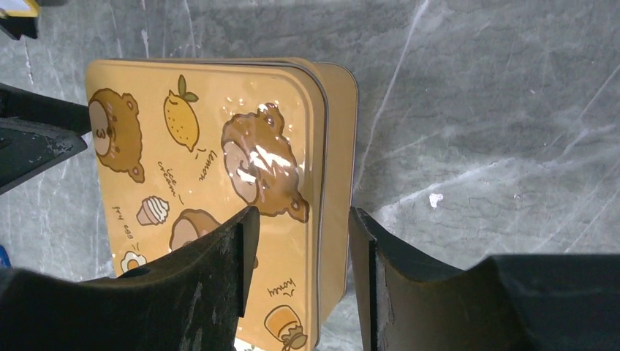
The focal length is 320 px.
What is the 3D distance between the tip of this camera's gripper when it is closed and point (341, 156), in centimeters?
4.9

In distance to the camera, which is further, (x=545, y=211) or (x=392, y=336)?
(x=545, y=211)

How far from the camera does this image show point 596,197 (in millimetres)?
156

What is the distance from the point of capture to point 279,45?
0.22 meters

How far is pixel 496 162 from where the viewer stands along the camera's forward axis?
0.569ft

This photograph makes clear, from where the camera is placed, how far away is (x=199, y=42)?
251 millimetres

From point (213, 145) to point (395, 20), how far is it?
0.411 feet

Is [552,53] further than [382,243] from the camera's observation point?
Yes

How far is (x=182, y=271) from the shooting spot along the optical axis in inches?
2.97

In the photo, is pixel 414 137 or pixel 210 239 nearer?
pixel 210 239

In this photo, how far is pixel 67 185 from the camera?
0.41 meters

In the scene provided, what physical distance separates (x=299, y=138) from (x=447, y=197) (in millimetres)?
100

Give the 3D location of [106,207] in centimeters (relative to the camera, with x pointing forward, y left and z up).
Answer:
(24.3, 16.2, -2.6)

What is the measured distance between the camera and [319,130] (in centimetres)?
15.1

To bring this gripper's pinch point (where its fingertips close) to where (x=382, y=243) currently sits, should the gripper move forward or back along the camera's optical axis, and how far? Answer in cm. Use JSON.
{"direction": "back", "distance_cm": 5.1}

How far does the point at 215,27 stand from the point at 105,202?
0.520 feet

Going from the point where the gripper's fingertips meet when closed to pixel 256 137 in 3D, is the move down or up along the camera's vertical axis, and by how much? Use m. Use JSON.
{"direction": "up", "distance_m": 0.037}

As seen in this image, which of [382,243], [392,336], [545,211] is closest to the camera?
[392,336]

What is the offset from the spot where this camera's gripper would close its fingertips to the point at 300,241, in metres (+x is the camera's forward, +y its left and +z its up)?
(0.021, 0.003, -0.018)

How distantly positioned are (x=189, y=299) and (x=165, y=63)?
0.493ft

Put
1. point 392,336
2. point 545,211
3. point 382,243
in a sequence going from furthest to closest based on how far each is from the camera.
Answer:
point 545,211 > point 382,243 > point 392,336

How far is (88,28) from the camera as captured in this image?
0.31 metres

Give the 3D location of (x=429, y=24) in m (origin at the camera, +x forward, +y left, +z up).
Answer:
(0.173, -0.062, 0.082)

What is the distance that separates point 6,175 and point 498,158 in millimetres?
290

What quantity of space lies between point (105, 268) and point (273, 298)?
0.34 m

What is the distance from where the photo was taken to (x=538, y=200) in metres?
0.17

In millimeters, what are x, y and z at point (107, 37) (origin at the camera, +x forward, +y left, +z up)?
(303, 201, 131)
